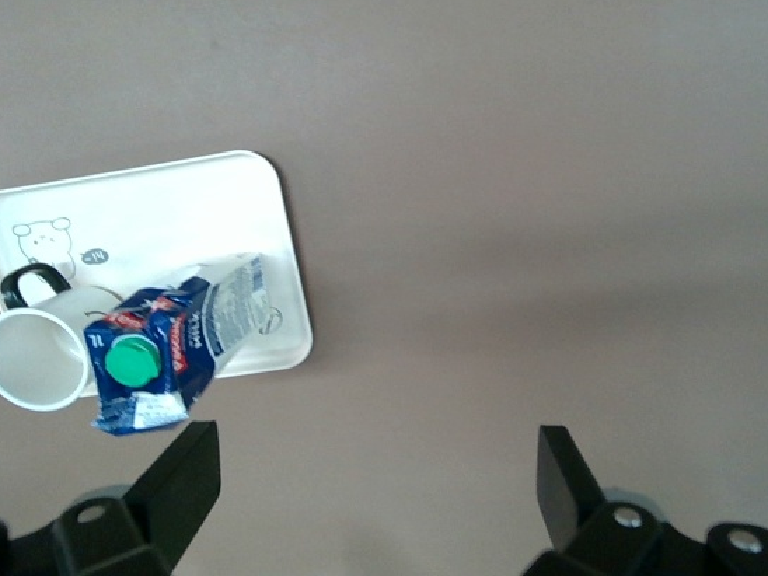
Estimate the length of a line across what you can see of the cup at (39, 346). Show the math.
True span ≈ 11.8 cm
Opposite edges: (18, 404), (65, 279)
Span in pixels = √((65 - 18)² + (404 - 279)²) = 134 px
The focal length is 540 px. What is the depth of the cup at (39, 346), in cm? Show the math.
Depth = focal length · true span / span in pixels = 540 · 11.8 / 134 = 47.6 cm
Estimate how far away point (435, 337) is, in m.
0.547
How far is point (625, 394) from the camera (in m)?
0.556
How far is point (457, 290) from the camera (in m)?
0.536
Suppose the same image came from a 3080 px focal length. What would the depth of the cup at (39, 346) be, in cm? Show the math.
Depth = focal length · true span / span in pixels = 3080 · 11.8 / 134 = 271.2 cm
